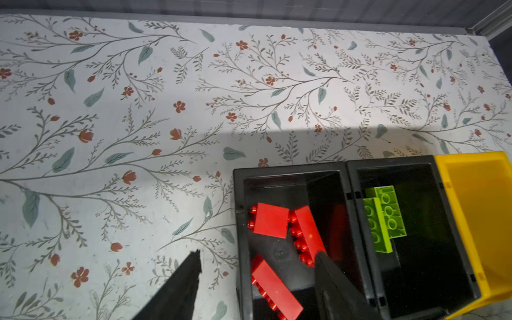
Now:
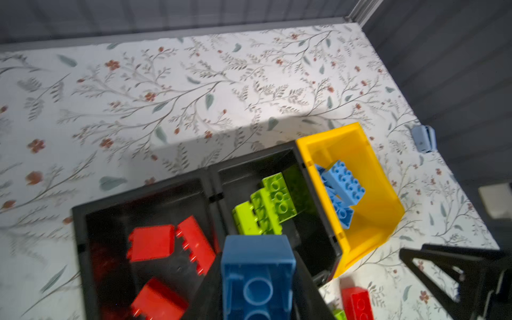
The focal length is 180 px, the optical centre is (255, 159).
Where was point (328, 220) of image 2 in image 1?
[467, 255]
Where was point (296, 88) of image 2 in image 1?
[409, 99]
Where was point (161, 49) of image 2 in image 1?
[283, 36]
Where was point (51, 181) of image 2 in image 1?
[187, 140]
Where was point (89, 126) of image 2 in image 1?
[219, 98]
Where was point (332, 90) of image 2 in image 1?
[448, 108]
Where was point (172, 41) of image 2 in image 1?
[293, 30]
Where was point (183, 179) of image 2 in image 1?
[324, 168]
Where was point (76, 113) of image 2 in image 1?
[210, 84]
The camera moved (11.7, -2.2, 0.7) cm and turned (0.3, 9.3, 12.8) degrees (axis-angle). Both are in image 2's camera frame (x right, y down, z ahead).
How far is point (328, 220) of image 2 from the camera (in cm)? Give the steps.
In image 1: (467, 255)
Lens distortion: small, but non-square pixels can throw off triangulation
Depth by eye ≈ 21.5 cm
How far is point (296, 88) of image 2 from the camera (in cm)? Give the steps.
In image 1: (409, 99)
Lens distortion: small
Corrected for the turn = (409, 99) rotated by (-0.3, -9.3, -12.8) degrees = (350, 80)
Disparity in x = 350 − 296 = 54 px
Pixels from centre = 350 − 255 = 95 px
Depth = (focal length × move right − pixels from centre × move ahead) ÷ disparity = (180 × 11.7 − 95 × 0.7) ÷ 54 = (2106 − 66.5) ÷ 54 = 2039.5 ÷ 54 = 37.8 cm
